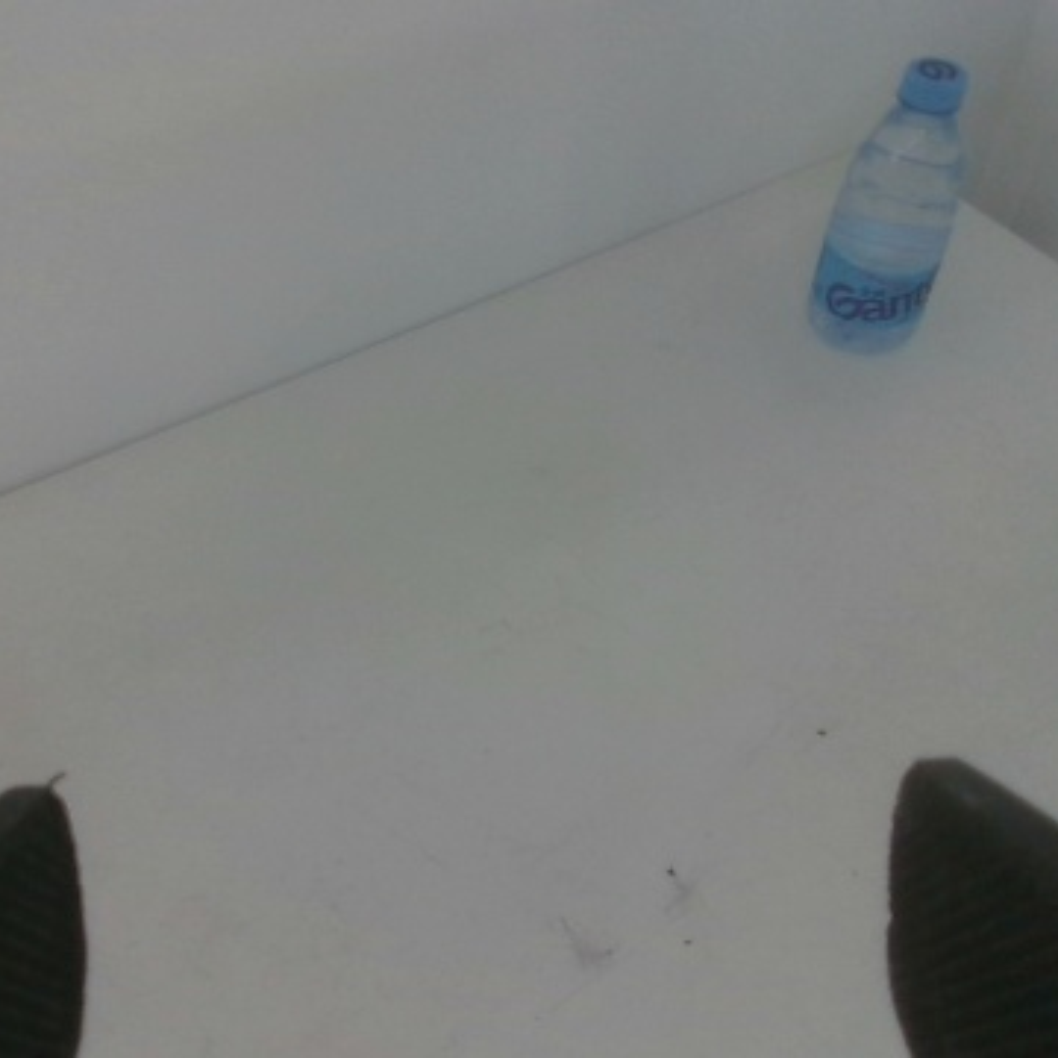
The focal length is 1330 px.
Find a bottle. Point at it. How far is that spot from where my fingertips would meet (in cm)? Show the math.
Where the fingertips would meet: at (496, 856), depth ≈ 11.9 cm
Bottle: at (889, 230), depth ≈ 69.9 cm
Forward = object depth − fingertip depth = 69.9 − 11.9 = 58.0 cm
Right of the fingertips ≈ 22.4 cm
Down from the fingertips ≈ -18.9 cm
Distance = √(forward² + right² + down²) = √(58.0² + 22.4² + (-18.9)²) = 65.0 cm
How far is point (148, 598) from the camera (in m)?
0.643
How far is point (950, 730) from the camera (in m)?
0.593
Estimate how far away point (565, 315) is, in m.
0.783
